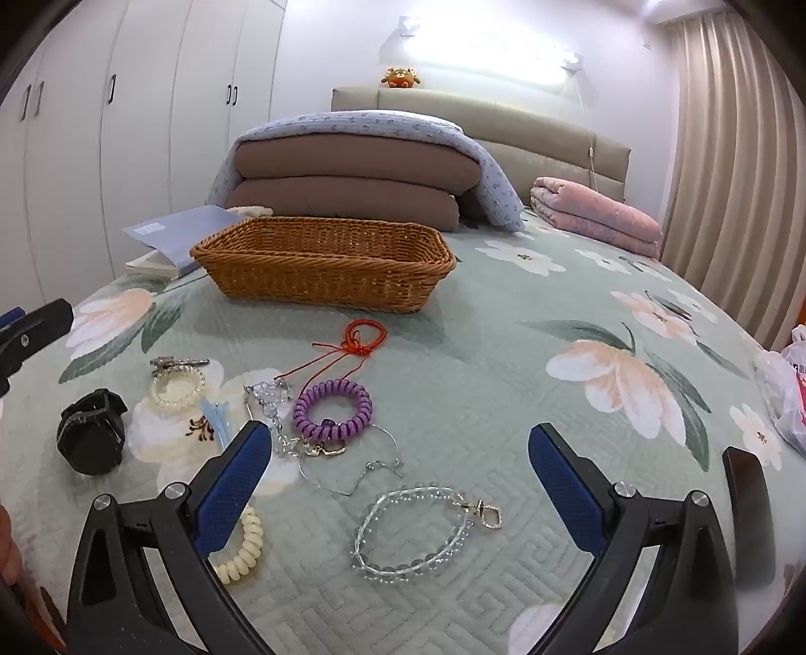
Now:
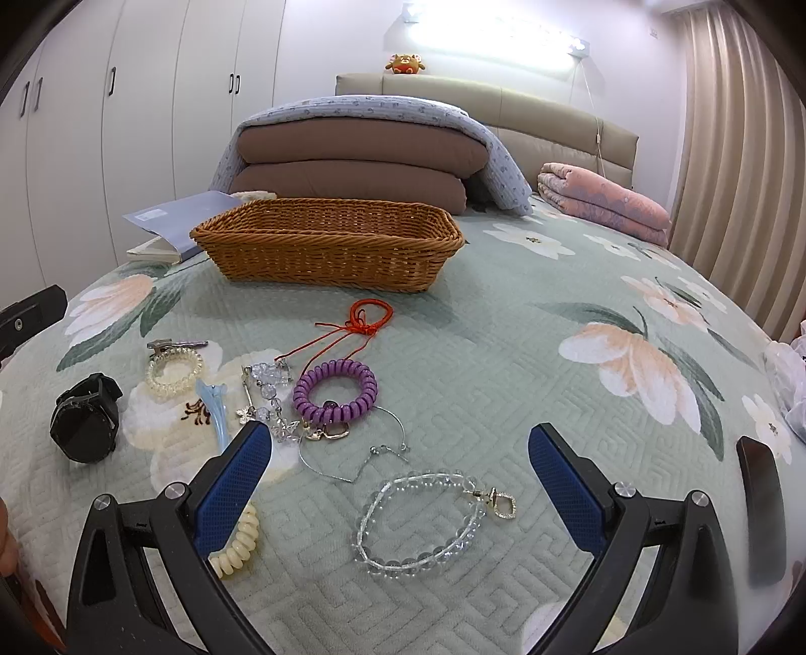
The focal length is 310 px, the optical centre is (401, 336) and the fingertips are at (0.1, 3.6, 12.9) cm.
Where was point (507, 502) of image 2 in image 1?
[493, 513]
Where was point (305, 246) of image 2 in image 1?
[302, 268]
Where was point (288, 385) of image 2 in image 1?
[287, 403]
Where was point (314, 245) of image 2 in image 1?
[311, 267]
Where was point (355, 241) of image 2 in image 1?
[350, 264]
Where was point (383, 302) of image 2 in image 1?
[377, 323]
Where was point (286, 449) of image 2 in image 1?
[287, 464]
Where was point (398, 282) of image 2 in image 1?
[392, 303]
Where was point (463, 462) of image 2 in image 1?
[453, 476]
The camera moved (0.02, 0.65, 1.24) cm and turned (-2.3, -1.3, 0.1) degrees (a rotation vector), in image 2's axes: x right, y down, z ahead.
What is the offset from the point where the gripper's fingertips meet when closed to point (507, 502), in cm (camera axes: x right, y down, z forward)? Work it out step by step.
In image 1: (493, 513)
Lens distortion: too large to triangulate
Depth by eye ≈ 13.7 cm
Right of the camera ≈ 5.5 cm
Down from the camera ≈ 8.6 cm
Offset = (right, down, depth) - fingertips = (5.5, 8.6, 13.7) - (0.1, 3.6, 12.9) = (5.4, 5.0, 0.8) cm
Would closing now pinch that exact spot? no
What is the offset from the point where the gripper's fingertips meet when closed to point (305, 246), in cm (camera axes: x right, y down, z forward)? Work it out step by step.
In image 1: (302, 268)
Lens distortion: too large to triangulate
Depth by eye ≈ 26.5 cm
Right of the camera ≈ -8.8 cm
Down from the camera ≈ -8.2 cm
Offset = (right, down, depth) - fingertips = (-8.8, -8.2, 26.5) - (0.1, 3.6, 12.9) = (-8.9, -11.8, 13.6) cm
Would closing now pinch that exact spot? no
